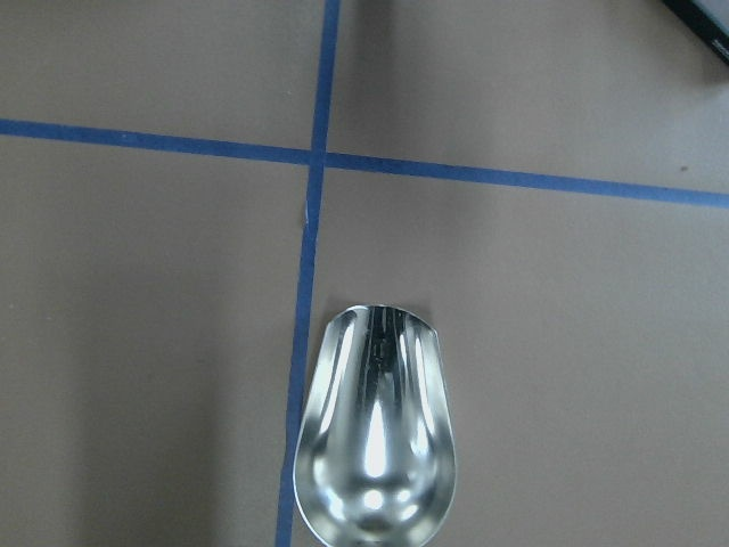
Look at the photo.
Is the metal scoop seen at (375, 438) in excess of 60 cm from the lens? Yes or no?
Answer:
no
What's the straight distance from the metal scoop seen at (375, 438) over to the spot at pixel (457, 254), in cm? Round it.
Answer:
13
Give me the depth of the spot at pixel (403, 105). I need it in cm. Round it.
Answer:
35
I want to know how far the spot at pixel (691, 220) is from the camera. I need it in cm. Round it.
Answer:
38
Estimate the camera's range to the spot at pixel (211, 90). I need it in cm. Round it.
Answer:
34
